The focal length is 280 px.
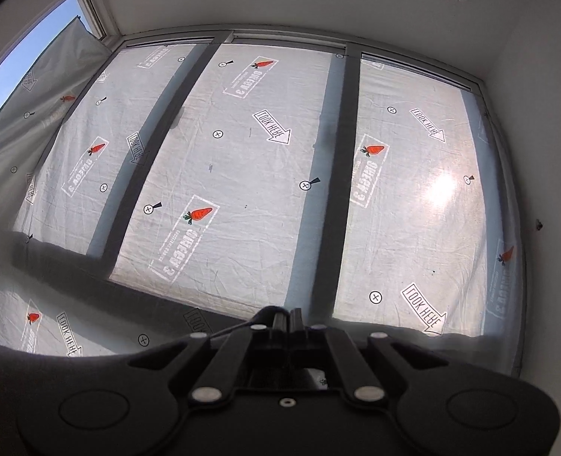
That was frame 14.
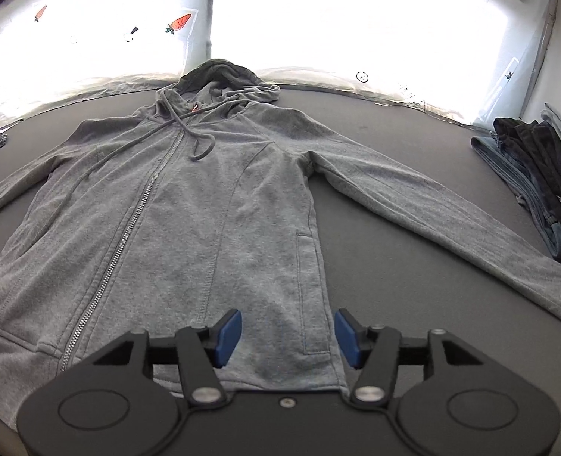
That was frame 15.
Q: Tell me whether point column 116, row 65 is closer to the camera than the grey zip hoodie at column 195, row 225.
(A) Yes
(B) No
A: B
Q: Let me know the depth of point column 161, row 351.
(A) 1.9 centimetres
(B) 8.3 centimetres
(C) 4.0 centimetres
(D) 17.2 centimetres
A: B
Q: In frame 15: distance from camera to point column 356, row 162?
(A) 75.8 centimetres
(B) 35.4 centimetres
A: B
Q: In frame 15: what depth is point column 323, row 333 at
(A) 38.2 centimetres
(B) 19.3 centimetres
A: B
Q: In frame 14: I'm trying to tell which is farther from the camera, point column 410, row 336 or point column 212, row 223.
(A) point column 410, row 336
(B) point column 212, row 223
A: B
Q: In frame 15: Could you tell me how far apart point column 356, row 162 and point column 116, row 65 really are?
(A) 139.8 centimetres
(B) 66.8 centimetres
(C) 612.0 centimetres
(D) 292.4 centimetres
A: B
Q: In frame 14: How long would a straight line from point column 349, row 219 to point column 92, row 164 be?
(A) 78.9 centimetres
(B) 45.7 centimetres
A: A
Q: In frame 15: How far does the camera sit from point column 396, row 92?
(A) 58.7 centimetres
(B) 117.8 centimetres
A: A
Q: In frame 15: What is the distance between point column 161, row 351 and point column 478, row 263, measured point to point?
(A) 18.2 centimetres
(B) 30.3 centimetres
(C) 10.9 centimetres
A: B
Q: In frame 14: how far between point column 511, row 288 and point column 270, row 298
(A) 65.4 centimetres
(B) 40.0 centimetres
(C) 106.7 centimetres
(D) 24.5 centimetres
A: A
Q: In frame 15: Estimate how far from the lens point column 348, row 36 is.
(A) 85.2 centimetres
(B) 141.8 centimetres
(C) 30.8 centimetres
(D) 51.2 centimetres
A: D
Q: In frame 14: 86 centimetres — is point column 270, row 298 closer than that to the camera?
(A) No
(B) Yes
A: B
